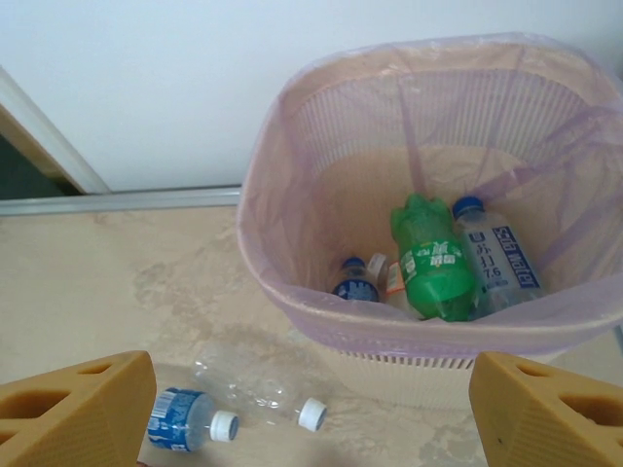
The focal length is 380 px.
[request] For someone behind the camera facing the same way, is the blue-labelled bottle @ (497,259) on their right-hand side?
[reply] yes
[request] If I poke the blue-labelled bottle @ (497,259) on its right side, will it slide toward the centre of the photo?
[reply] yes
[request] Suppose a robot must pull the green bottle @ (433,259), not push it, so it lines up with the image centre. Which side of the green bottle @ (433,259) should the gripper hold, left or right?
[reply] left
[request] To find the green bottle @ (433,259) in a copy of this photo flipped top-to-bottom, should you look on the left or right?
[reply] right
